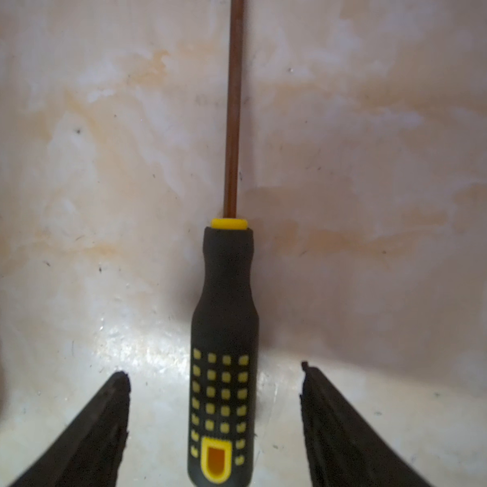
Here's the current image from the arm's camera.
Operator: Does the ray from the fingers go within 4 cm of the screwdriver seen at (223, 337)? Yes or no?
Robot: Yes
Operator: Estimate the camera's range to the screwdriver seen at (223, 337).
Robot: Approximately 9 cm
